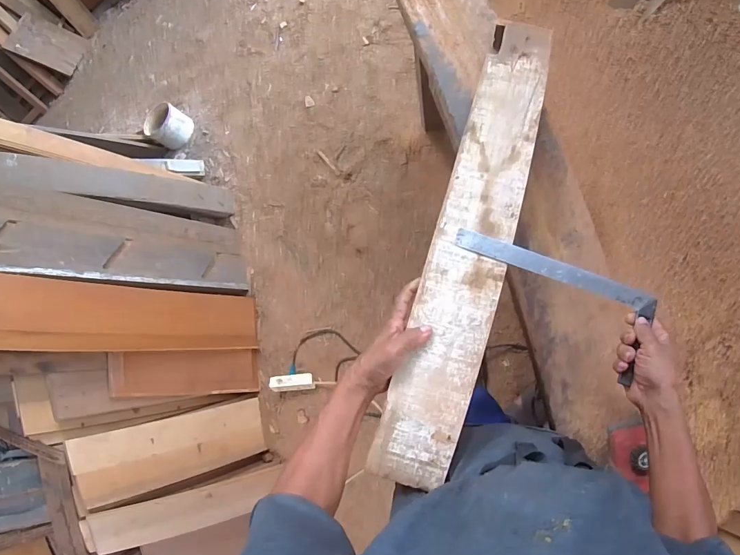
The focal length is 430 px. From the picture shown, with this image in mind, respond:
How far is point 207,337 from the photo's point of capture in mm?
1336

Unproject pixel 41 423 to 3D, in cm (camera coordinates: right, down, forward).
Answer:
(-90.1, 37.8, 84.4)

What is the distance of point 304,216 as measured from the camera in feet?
5.137

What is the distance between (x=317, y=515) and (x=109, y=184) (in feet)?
3.984

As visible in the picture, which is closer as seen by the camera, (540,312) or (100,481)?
(540,312)

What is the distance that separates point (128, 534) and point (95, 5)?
11.376 feet

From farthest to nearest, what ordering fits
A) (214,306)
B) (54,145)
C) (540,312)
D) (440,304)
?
(214,306) > (54,145) > (540,312) > (440,304)

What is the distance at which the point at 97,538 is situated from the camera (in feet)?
2.567

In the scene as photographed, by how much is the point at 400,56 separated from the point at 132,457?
1.691 metres

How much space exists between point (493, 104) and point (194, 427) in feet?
4.098

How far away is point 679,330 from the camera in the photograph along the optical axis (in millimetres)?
767

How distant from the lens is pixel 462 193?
605 millimetres

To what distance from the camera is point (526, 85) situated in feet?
2.050

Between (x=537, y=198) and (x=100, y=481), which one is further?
(x=100, y=481)

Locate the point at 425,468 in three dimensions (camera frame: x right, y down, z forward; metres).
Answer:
(0.069, 0.249, 0.512)

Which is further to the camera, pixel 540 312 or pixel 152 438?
pixel 152 438

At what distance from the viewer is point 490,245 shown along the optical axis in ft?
1.873

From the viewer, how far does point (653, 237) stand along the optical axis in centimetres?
81.6

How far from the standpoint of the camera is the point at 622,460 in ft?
1.845

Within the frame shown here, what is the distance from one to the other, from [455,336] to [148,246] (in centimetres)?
105.5

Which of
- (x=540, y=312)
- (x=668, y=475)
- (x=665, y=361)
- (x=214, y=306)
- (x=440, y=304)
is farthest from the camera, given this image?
(x=214, y=306)

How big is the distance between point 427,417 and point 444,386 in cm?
4.5

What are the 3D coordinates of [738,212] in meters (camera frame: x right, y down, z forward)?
(0.765, -0.147, 0.635)
